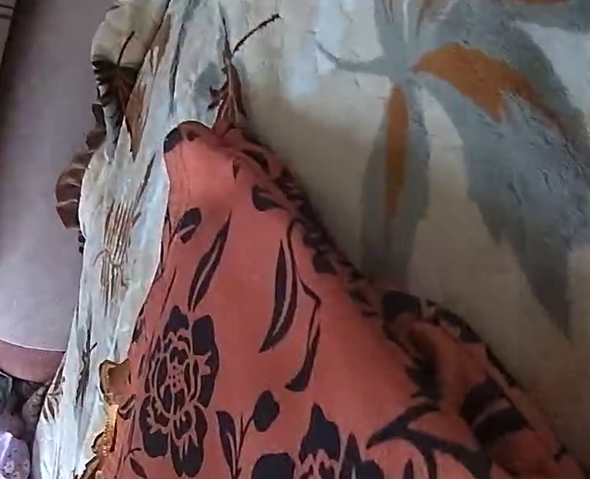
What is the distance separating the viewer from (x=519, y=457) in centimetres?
7.7

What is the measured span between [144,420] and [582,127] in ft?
0.720

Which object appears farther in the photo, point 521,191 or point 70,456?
point 70,456

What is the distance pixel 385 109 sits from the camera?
0.150 m

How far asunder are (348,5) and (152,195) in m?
0.239

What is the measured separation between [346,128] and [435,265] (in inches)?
2.65

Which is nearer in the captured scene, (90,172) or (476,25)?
(476,25)

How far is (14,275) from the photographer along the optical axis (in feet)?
2.104

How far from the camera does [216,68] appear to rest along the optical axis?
305mm

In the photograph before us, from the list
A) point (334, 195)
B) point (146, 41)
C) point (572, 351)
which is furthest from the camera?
point (146, 41)

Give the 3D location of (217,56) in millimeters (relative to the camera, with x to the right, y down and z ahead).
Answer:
(-48, -124, 307)

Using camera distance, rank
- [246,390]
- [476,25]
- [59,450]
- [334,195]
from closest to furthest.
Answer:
[476,25]
[246,390]
[334,195]
[59,450]

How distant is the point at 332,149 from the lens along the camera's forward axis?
0.172 m

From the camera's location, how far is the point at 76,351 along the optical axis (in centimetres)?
58.7

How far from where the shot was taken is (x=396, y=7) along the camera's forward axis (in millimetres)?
155

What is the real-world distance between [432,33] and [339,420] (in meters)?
0.114

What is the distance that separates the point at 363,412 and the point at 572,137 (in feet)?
0.246

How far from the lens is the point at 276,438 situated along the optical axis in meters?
0.123

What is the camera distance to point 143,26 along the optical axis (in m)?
0.509

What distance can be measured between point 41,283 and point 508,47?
693mm

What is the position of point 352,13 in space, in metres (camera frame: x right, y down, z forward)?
(0.023, -0.092, 0.180)

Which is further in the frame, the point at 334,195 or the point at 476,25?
the point at 334,195

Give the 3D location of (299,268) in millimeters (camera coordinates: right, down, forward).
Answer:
(1, 8, 137)
